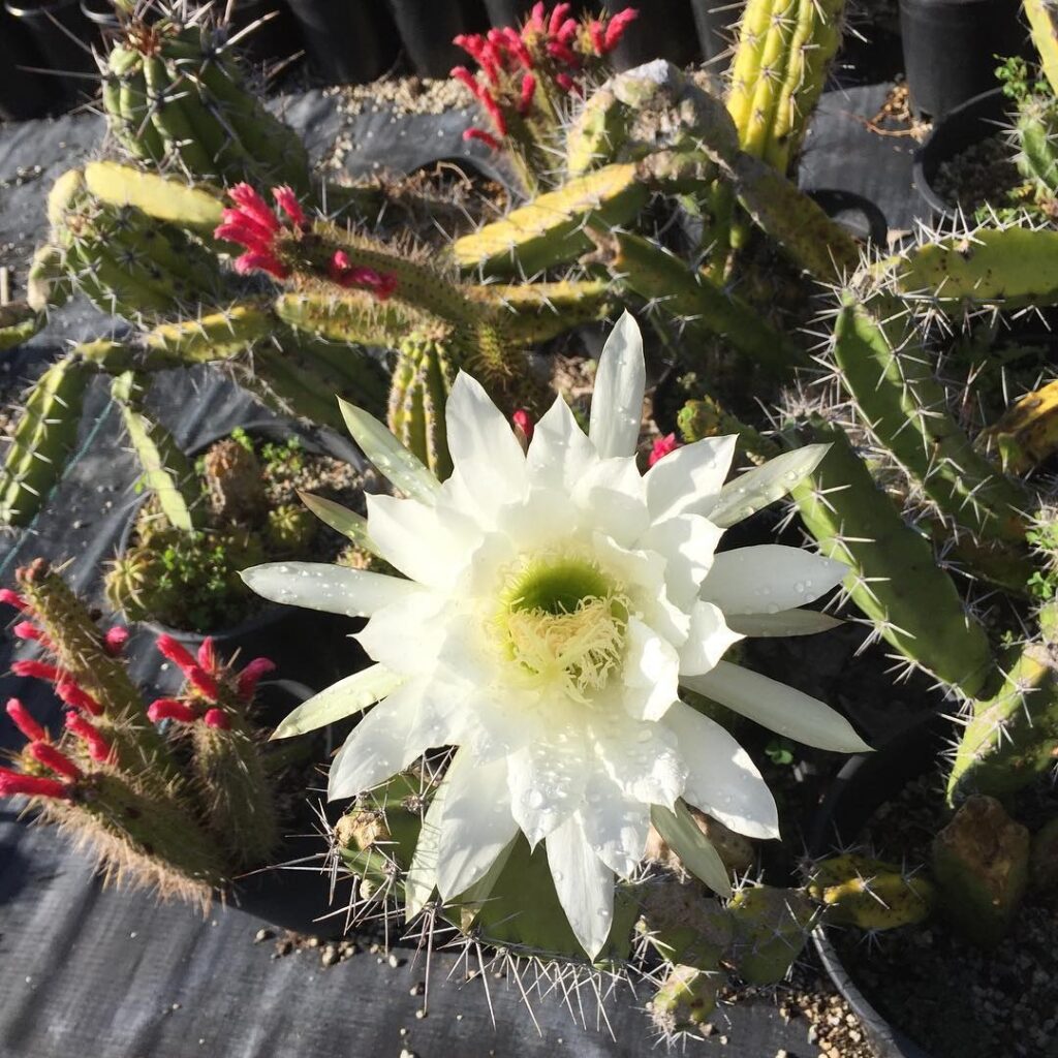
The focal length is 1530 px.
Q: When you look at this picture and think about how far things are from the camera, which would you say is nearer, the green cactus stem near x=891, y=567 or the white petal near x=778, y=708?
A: the white petal
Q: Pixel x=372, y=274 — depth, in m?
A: 0.560 meters
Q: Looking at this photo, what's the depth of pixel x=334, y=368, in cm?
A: 70.4 centimeters
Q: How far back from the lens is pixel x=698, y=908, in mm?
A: 450 millimeters
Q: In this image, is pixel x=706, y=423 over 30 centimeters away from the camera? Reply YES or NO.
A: YES
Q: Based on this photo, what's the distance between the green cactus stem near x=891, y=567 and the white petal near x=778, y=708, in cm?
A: 11.4 centimeters
